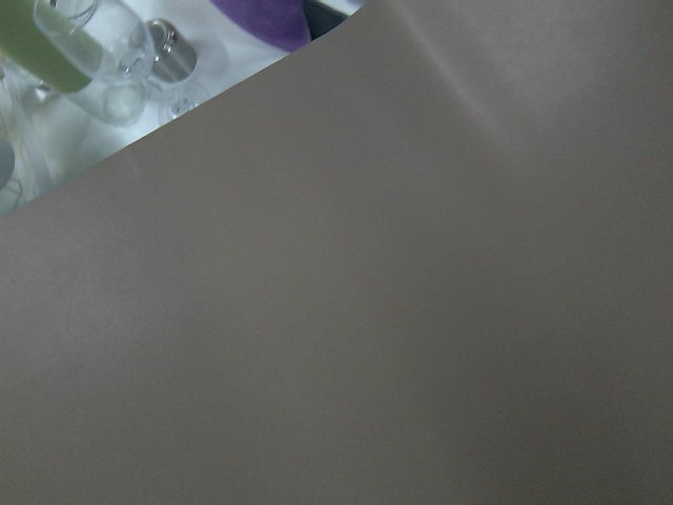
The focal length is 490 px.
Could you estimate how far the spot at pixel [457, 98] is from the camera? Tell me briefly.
Approximately 41 cm.
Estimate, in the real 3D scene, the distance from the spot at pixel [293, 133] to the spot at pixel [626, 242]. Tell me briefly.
28 cm
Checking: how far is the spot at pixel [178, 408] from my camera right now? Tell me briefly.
About 41 cm from the camera.
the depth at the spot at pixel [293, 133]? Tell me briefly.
I'd say 44 cm.
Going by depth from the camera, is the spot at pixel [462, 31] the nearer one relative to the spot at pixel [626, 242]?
no
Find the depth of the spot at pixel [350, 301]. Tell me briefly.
I'd say 40 cm.
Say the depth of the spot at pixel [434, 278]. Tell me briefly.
Around 39 cm.
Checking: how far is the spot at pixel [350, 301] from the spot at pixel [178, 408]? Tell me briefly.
Roughly 17 cm.
